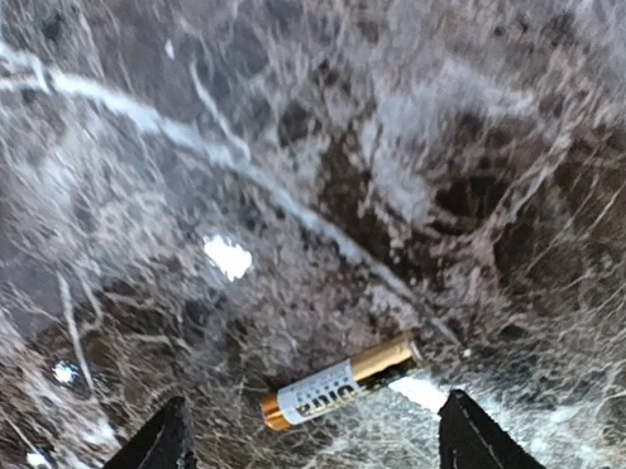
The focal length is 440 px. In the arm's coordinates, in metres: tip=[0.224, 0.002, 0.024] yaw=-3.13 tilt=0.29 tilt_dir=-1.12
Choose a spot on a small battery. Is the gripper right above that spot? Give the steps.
Small battery: at (331, 388)
Where the gripper would land: (320, 405)
Error right in the picture ~ 0.003 m
Error up in the picture ~ 0.006 m
Picture right, in the arm's axes = (cos(yaw), sin(yaw)) = (cos(-3.13), sin(-3.13)) = (-1.000, -0.012)
Picture up, in the arm's axes = (-sin(yaw), cos(yaw)) = (0.012, -1.000)
Move = error right * picture right + error up * picture up = 0.003 * (-1.000, -0.012) + 0.006 * (0.012, -1.000) = (-0.003, -0.006) m
Goal = tip + move = (0.224, 0.002) + (-0.003, -0.006) = (0.221, -0.004) m
Length of the move = sqrt((-0.003)**2 + (-0.006)**2) = 0.007 m
Lined up (within 0.02 m)? 0.007 < 0.02, so yes
